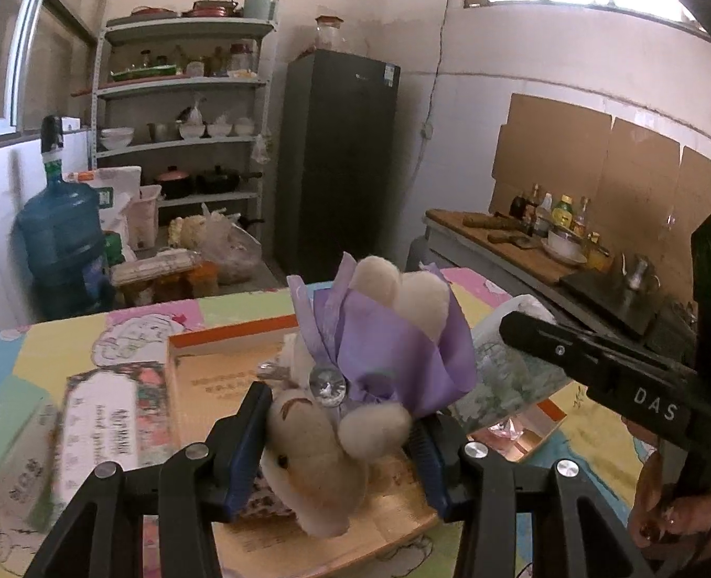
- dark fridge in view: yes
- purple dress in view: yes
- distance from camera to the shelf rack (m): 1.54
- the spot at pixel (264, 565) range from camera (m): 0.13
